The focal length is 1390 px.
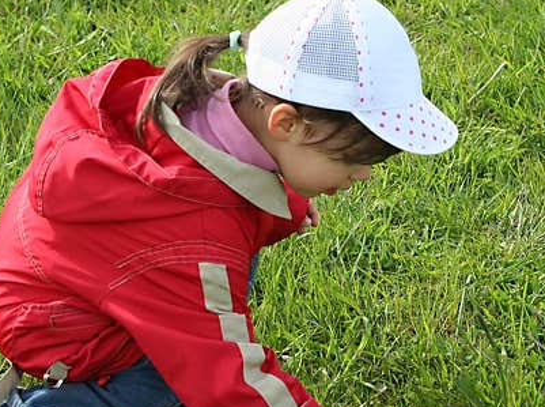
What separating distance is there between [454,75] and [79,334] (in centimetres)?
163

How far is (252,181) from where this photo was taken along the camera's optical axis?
2348mm

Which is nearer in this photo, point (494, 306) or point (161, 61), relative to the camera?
point (494, 306)

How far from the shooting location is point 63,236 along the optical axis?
8.00 feet

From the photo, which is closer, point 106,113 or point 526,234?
point 106,113

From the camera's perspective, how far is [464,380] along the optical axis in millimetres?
2759

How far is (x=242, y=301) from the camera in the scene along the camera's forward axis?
2412mm

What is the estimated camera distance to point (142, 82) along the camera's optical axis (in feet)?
8.24

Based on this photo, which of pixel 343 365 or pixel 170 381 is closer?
pixel 170 381

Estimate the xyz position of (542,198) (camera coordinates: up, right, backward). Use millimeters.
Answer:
(12, 642, -3321)

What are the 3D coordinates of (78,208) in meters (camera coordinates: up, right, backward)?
(-0.01, -0.33, -2.38)

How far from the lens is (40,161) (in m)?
2.51

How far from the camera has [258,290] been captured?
10.1ft

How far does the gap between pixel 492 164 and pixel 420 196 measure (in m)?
0.24

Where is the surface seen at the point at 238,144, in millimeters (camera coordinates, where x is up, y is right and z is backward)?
(100, -58, -2380)

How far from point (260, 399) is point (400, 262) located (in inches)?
35.7

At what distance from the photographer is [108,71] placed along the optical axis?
2537 mm

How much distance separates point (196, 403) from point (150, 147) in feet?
1.48

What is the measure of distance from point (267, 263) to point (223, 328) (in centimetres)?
76

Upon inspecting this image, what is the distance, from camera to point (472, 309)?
9.90 feet

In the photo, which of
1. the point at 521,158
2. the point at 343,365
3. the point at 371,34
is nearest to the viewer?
the point at 371,34

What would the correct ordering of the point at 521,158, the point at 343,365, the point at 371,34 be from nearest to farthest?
the point at 371,34
the point at 343,365
the point at 521,158

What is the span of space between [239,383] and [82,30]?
196cm
